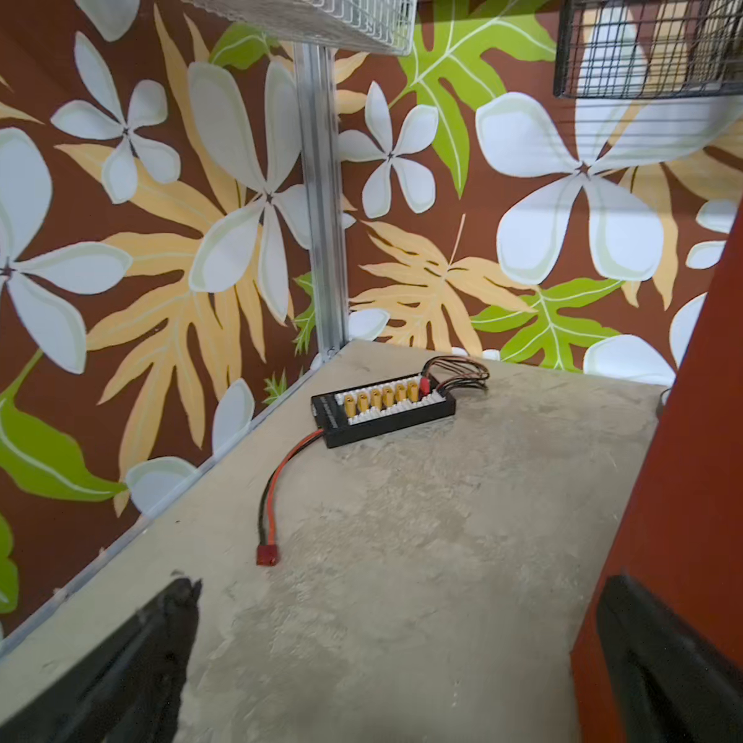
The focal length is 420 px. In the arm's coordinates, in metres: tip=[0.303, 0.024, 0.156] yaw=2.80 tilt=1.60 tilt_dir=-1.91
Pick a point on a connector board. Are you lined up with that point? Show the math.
Connector board: at (384, 412)
Going straight down, the gripper lands: below the picture
Gap right in the picture ≈ -0.021 m
Gap up in the picture ≈ 0.290 m
Picture right, in the arm's axes = (cos(yaw), sin(yaw)) = (cos(2.80), sin(2.80)) = (-0.942, 0.335)
Picture up, in the arm's axes = (-sin(yaw), cos(yaw)) = (-0.335, -0.942)
Move = gap right · picture right + gap up · picture up = -0.021 · (-0.942, 0.335) + 0.290 · (-0.335, -0.942) = (-0.077, -0.280) m
Goal = tip + move = (0.303, 0.024) + (-0.077, -0.280) = (0.226, -0.256) m
Length of the move = √((-0.077)² + (-0.280)²) = 0.290 m
Lined up (within 0.02 m)? 0.290 ≥ 0.02, so no
